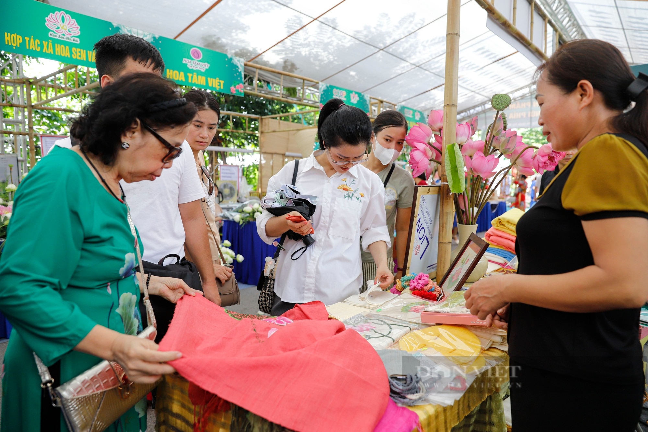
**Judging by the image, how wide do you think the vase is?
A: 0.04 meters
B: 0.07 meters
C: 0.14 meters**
C

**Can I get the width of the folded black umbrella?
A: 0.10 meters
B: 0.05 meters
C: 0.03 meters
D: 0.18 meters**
D

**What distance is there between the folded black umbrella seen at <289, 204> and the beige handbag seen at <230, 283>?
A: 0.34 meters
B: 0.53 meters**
B

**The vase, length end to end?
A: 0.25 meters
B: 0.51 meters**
A

